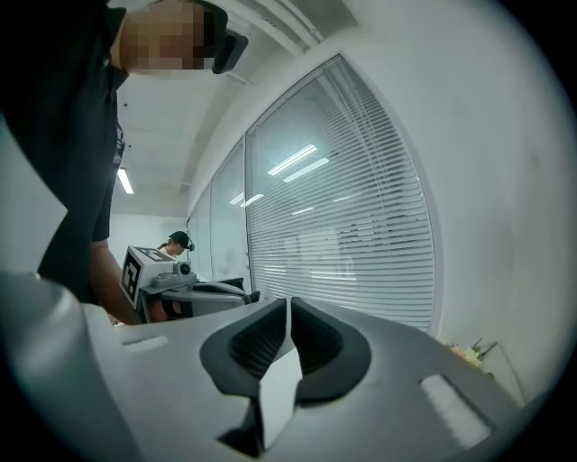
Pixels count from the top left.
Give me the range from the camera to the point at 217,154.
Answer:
Around 1950 mm.
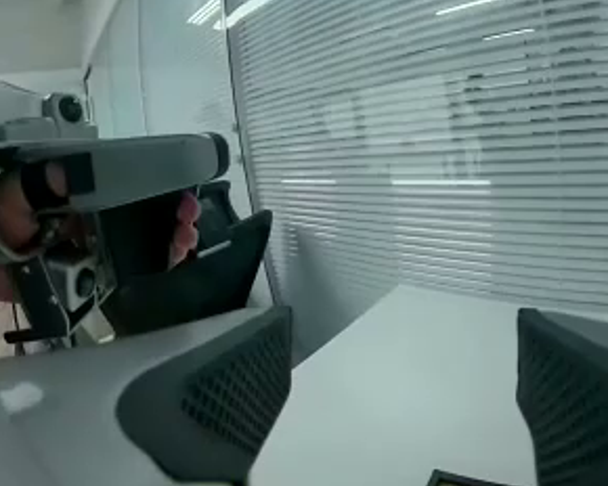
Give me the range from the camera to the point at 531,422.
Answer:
Around 75 mm.
